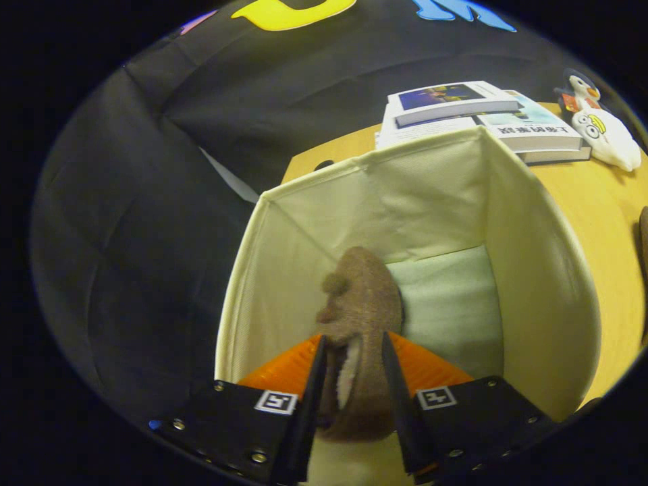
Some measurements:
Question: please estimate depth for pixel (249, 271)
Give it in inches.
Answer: 5.9 inches

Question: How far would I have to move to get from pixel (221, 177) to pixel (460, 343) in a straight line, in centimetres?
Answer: 91.0 centimetres

